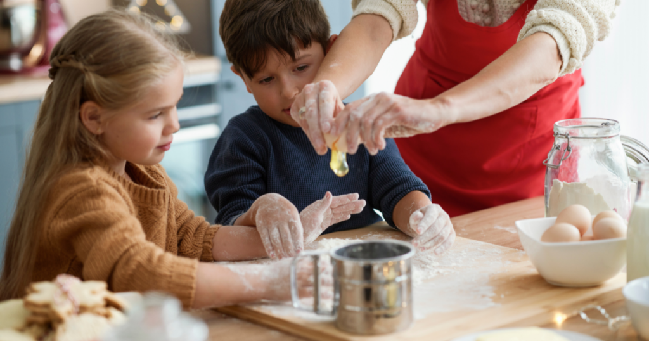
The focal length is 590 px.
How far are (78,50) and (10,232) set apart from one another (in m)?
0.34

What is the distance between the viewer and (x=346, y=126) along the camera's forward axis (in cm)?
101

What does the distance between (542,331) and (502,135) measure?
34.5 inches

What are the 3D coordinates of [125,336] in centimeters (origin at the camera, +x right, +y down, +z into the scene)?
(-19, 16, 56)

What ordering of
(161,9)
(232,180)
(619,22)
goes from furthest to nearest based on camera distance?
(161,9), (619,22), (232,180)

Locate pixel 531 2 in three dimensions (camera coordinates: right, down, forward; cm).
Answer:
(50, -41, 143)

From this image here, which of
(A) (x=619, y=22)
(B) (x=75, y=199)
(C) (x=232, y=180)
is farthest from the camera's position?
(A) (x=619, y=22)

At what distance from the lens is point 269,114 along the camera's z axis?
1481 millimetres

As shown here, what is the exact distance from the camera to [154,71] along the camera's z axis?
0.99 metres

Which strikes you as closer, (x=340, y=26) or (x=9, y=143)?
(x=9, y=143)

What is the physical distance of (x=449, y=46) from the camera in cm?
154

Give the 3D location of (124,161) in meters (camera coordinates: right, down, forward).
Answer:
(-0.37, -0.02, 1.08)

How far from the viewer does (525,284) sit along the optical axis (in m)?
0.97

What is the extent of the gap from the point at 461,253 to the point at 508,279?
0.16 meters

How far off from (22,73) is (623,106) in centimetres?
269

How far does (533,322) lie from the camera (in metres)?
0.85

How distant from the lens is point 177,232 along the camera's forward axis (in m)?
1.21

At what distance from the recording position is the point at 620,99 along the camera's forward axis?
2504mm

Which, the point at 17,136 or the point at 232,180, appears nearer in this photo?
the point at 232,180

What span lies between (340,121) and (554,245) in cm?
40

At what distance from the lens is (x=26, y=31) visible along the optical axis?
2.72m

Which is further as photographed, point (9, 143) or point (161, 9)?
point (161, 9)

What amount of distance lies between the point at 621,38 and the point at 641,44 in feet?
0.29
